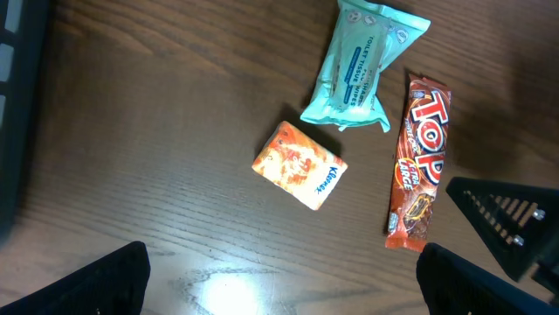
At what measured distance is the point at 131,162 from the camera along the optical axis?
0.27 meters

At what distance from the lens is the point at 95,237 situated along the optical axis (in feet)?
0.89

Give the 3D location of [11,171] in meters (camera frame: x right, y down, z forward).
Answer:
(-0.232, 0.011, 0.241)

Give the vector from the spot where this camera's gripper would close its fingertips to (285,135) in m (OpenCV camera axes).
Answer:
(0.004, -0.054, 0.158)

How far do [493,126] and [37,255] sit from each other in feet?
1.59

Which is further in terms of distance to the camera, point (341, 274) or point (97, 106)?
point (341, 274)

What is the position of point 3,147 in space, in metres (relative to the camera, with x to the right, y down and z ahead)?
(-0.217, -0.009, 0.219)

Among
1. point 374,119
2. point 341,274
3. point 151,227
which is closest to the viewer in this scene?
point 374,119

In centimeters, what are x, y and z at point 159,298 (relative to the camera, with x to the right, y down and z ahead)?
(-12.4, 14.2, 28.4)

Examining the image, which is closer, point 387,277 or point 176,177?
point 176,177

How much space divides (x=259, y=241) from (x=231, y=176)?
0.07 meters

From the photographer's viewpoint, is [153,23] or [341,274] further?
[341,274]

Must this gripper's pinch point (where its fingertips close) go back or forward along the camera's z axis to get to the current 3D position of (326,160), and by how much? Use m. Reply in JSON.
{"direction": "forward", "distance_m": 0.162}

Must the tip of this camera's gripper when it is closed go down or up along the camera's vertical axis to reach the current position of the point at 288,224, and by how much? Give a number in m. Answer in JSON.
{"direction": "down", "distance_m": 0.034}

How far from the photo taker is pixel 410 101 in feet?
0.95

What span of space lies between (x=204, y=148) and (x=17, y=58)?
154mm

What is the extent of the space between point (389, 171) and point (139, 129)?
0.833ft

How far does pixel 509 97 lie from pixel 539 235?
196 mm

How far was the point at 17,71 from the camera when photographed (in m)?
0.21

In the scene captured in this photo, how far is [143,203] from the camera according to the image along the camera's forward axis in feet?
0.90

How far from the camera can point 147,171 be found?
0.891 feet

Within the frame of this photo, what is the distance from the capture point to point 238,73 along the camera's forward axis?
273 millimetres

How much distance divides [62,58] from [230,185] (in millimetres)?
191

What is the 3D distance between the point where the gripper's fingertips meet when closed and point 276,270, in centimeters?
21.7

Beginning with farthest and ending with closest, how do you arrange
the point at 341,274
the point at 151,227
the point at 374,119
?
the point at 341,274 → the point at 151,227 → the point at 374,119

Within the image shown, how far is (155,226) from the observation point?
27.7 centimetres

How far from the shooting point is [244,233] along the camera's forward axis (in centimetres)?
28.8
